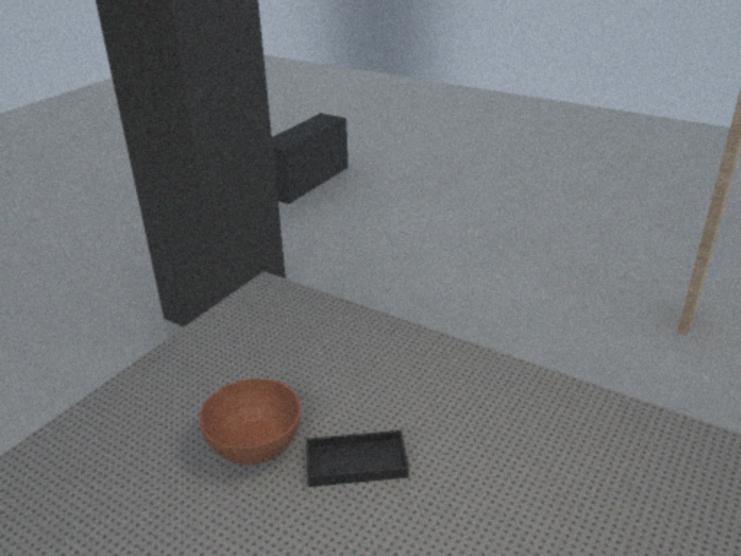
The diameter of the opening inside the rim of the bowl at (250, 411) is 130 millimetres.
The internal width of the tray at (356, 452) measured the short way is 63 millimetres.
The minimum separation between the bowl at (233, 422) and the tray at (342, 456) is 16 millimetres.
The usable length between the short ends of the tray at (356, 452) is 124 millimetres.
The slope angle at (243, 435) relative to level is 0 degrees.
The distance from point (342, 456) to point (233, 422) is 169 millimetres.
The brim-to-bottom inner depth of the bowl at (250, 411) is 56 millimetres.
